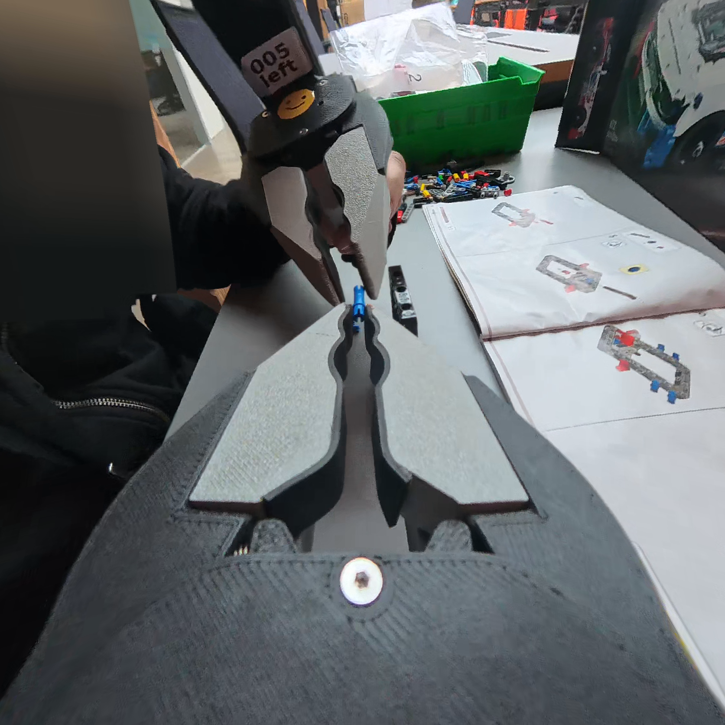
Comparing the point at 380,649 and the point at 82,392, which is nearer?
the point at 380,649

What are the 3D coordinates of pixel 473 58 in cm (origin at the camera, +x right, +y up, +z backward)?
(20.2, 55.7, -60.4)

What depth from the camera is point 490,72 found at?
0.624m

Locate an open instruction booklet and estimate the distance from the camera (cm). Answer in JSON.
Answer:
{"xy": [574, 263], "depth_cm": 32.2}

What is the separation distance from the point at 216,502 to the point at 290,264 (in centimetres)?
37.5

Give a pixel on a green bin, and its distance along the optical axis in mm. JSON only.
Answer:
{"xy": [457, 119], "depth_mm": 507}

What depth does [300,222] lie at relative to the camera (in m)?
0.174

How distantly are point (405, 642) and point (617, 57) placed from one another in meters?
0.657

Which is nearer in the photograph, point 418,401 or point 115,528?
point 115,528

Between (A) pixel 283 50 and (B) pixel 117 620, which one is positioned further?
(A) pixel 283 50

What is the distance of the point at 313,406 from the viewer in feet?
0.282

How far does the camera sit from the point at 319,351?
4.13 inches

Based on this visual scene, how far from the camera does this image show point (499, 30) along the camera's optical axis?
121.6cm

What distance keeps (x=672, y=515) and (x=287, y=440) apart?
206mm

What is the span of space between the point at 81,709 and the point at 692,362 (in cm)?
31.9

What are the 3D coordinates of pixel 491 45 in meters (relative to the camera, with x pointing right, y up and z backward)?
(0.376, 0.933, -0.968)

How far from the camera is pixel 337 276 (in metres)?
0.165

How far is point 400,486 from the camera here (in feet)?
0.235

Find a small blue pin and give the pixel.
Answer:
(357, 308)

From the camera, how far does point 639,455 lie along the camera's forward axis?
0.200 m
